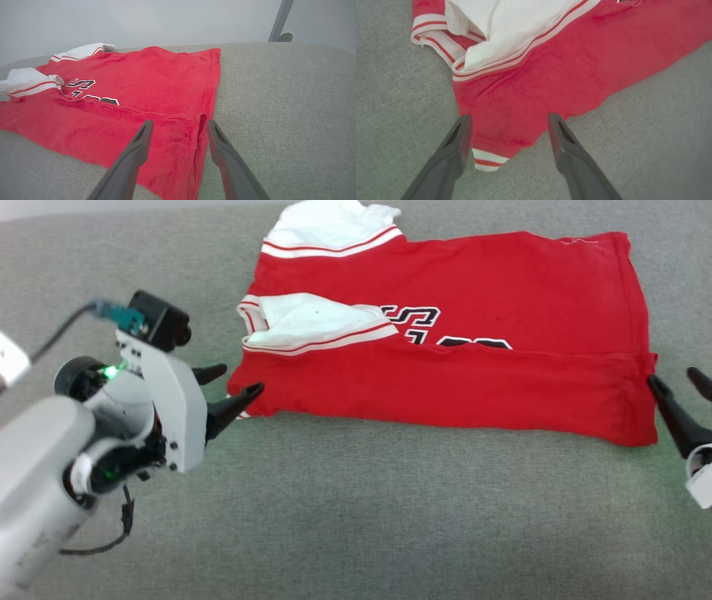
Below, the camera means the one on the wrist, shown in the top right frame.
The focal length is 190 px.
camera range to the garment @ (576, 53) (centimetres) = 19.4
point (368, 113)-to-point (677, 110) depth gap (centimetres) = 9.6
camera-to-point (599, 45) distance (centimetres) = 20.6
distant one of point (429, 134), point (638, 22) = point (638, 22)
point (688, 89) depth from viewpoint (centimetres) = 26.1
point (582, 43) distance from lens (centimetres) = 19.9
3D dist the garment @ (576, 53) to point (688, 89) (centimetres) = 17.3
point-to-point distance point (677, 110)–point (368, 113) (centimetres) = 33.2
